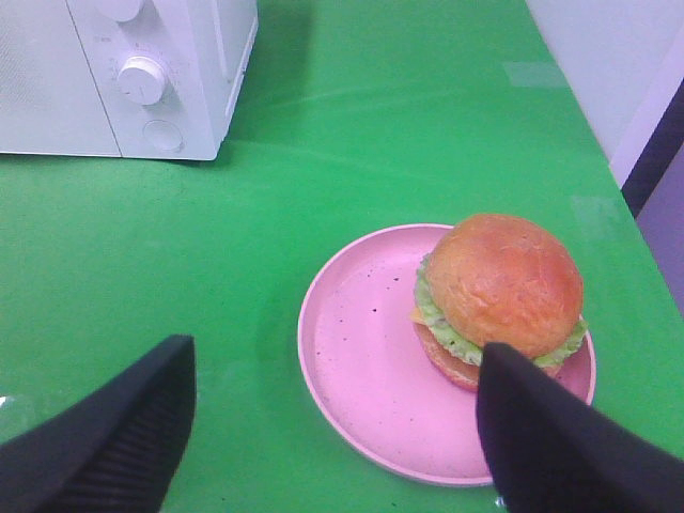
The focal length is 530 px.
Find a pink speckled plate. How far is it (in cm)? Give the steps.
Position in the image: (358, 358)
Edges: (365, 236), (405, 476)
Apparent size = √((405 - 365)² + (476 - 236)²) = 243 px
Real size ≈ 18.8 cm
Depth = focal length · real size / apparent size = 530 · 18.8 / 243 = 41.0 cm
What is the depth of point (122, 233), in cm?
48.2
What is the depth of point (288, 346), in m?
0.412
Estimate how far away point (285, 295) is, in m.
0.443
